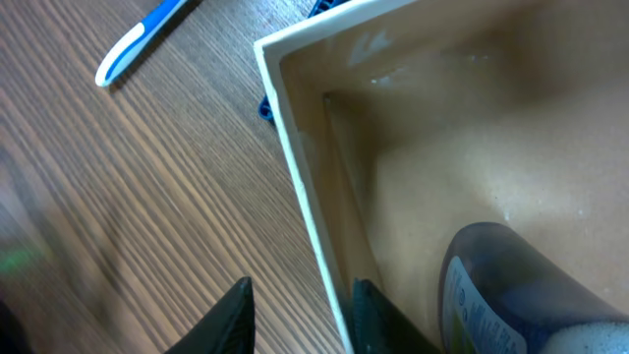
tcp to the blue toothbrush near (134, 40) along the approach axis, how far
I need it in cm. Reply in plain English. Measured along the approach axis, the fingertips are short of the blue toothbrush near (134, 40) by 12.9cm.
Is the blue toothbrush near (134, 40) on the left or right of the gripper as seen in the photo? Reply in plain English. With the gripper as reference, the blue toothbrush near (134, 40) sits to the left.
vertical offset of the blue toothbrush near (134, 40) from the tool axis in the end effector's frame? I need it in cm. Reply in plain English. In gripper coordinates, the vertical correction needed to align with the blue toothbrush near (134, 40) is 6.6cm up.
